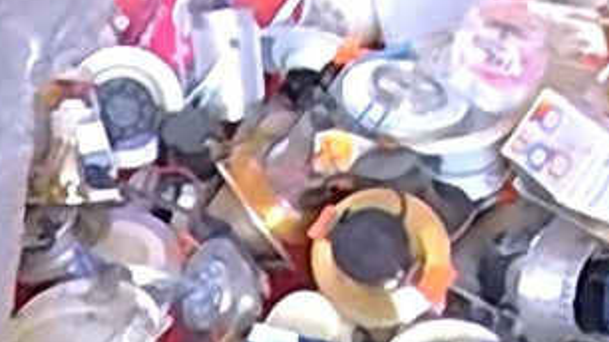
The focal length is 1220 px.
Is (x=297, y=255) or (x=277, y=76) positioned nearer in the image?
(x=297, y=255)

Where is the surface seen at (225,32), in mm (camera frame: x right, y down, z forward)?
(-66, -117, 1026)

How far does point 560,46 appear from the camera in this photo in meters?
0.962

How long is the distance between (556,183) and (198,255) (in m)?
0.268

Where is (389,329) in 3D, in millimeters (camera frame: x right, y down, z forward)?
(54, 103, 803)

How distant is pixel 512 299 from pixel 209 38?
364 millimetres

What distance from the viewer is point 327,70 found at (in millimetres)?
984

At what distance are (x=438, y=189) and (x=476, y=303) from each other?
0.282 ft

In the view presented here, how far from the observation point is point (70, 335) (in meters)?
0.803

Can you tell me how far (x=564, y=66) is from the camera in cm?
93.9

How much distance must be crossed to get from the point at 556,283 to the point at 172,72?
15.22 inches

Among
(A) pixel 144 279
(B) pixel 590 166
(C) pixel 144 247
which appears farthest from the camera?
(C) pixel 144 247

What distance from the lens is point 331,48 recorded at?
3.277 ft

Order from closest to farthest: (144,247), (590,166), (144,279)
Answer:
1. (590,166)
2. (144,279)
3. (144,247)

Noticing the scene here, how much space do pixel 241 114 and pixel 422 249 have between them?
0.286 metres

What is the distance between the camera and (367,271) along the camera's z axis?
2.514 ft

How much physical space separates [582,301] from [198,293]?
272 millimetres

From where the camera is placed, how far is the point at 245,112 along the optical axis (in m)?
1.061

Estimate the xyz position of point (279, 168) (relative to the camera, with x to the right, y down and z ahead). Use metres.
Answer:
(-0.019, -0.002, 0.941)

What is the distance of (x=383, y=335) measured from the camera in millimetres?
809

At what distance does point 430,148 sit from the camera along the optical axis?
86.0cm

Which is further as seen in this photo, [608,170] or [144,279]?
[144,279]

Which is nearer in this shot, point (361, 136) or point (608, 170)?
point (608, 170)
